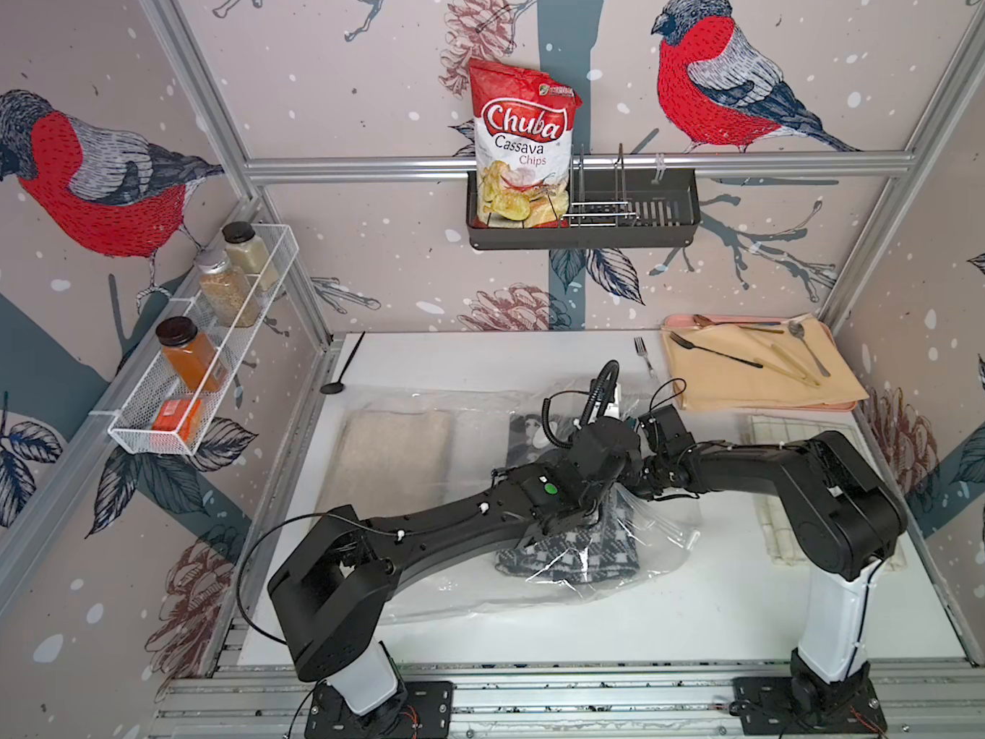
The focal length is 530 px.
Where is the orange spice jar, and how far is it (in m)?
(191, 359), 0.682 m
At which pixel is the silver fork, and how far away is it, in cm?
(640, 347), 120.5 cm
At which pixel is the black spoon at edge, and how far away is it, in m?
(335, 387), 1.141 m
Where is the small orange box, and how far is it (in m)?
(186, 413), 0.652 m
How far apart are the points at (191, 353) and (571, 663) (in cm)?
69.5
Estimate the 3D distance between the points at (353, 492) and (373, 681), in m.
0.387
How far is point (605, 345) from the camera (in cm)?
123.3
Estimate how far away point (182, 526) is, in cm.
81.4
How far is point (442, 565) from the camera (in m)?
0.499
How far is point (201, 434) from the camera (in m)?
0.688
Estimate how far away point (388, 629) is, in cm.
81.6
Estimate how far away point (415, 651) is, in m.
0.815
